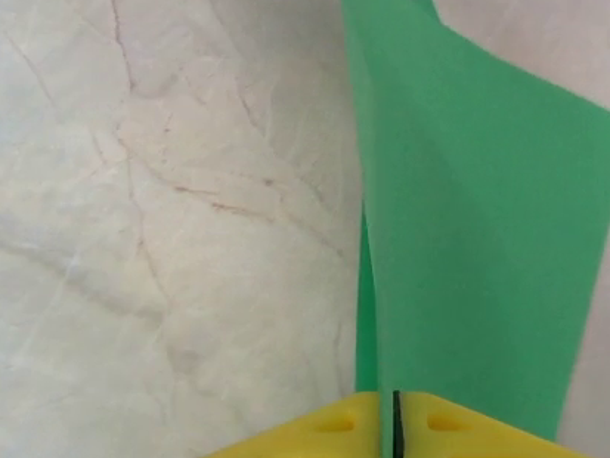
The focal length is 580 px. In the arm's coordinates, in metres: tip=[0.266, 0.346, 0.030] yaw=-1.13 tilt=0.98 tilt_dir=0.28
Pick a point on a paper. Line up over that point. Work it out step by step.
Paper: at (491, 169)
Going straight down, the gripper lands at: (370, 438)
Error right in the image ≈ 0.029 m
Error up in the image ≈ 0.062 m
Image right, in the arm's axes = (cos(yaw), sin(yaw)) = (cos(-1.13), sin(-1.13)) = (0.427, -0.904)
Image up, in the arm's axes = (-sin(yaw), cos(yaw)) = (0.904, 0.427)
Move = error right × image right + error up × image up = 0.029 × (0.427, -0.904) + 0.062 × (0.904, 0.427) = (0.068, 0.000) m
Goal = tip + move = (0.266, 0.346) + (0.068, 0.000) = (0.334, 0.346) m
Length of the move = √(0.068² + 0.000²) = 0.068 m
Lined up already (within 0.02 m)? 0.068 ≥ 0.02, so no
